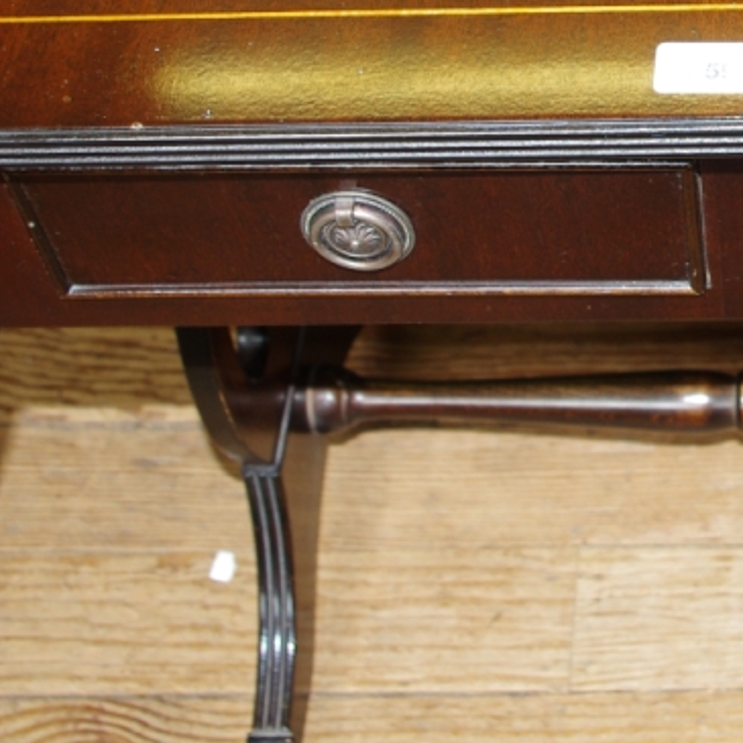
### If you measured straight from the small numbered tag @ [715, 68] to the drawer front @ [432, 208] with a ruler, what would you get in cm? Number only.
12.6

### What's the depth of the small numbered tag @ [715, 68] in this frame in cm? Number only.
108.5

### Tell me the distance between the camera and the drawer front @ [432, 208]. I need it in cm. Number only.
112.6

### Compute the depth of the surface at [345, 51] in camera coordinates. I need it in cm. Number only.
109.8

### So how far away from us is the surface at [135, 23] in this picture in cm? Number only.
111.3

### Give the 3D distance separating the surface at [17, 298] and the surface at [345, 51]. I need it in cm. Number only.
18.2

